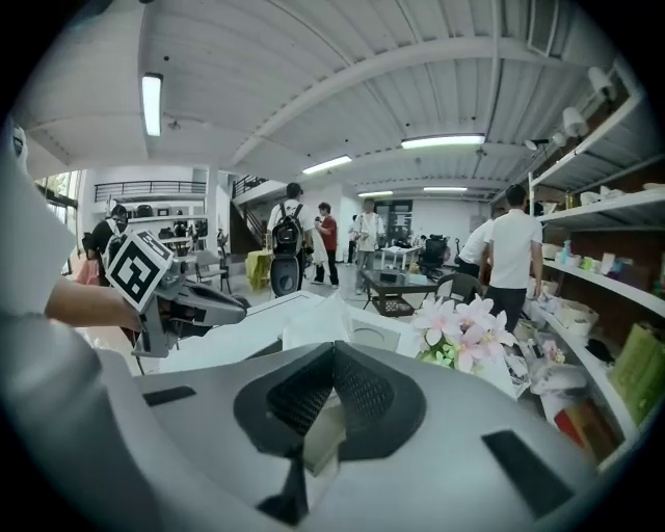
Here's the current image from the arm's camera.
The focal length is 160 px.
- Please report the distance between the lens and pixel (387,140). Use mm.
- Its depth is about 2452 mm.
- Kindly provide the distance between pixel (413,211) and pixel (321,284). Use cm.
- About 434.7 cm.
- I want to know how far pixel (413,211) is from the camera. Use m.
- Approximately 5.159 m.
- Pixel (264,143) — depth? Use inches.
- Approximately 97.2 in.
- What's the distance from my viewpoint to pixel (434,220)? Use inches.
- 190.3 in from the camera.
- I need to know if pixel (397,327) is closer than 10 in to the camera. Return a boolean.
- false
